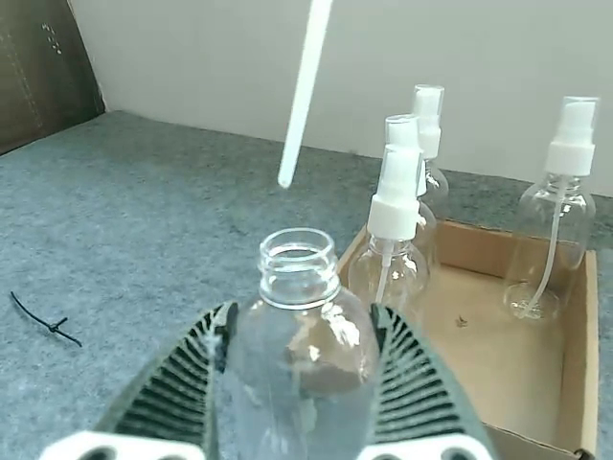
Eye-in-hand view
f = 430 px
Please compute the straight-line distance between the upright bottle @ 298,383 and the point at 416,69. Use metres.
0.409
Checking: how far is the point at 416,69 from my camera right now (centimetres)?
44.4
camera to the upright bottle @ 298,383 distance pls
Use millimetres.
105
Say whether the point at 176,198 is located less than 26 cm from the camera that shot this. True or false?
false
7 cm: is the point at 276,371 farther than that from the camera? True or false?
true
